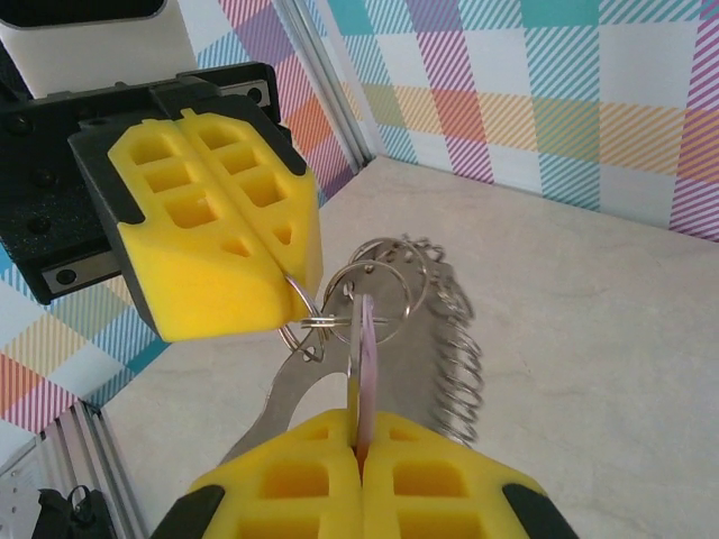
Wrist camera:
How far from the camera would you say the key at 365,348 is? (Unit: centimetres) Round it. Answer in a sentence.
=> The photo places the key at 365,348 at a depth of 8 centimetres.
Work out how far the point at 64,508 is from the camera's viewpoint. (Unit: centimetres) Round it. Answer in a sentence.
=> The photo places the point at 64,508 at a depth of 51 centimetres.
Depth-wise, how much farther is the point at 578,191 than the point at 666,505? (Unit: centimetres) Round it. Answer in a sentence.
=> The camera's distance to the point at 578,191 is greater than its distance to the point at 666,505 by 25 centimetres.
I want to know how far the point at 269,47 is from the camera. (Unit: centimetres) Round it. Answer in a sentence.
=> From the lens, the point at 269,47 is about 78 centimetres away.
From the camera, how far is the point at 78,510? (Unit: centimetres) Round it. Answer in a sentence.
=> The distance from the camera to the point at 78,510 is 56 centimetres.
Where along the depth axis is the point at 361,35, counting from the camera? (Unit: centimetres) Round it. Use a full sentence.
=> The distance between the camera and the point at 361,35 comes out to 72 centimetres.
